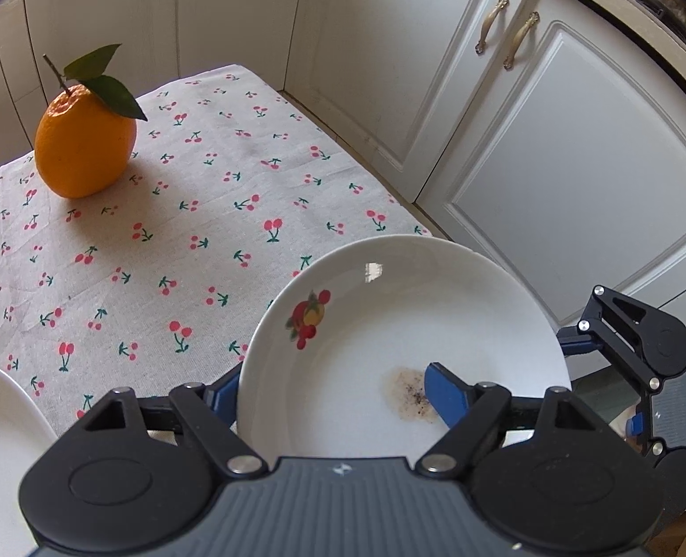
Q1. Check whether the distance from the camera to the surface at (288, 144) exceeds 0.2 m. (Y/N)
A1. Y.

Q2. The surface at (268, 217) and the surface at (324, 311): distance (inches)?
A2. Roughly 3.4 in.

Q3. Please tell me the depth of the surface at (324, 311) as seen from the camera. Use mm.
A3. Roughly 162 mm.

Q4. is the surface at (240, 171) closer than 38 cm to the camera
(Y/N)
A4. Y.

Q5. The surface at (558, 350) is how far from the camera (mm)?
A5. Roughly 158 mm.

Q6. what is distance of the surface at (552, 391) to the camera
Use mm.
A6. Roughly 90 mm.

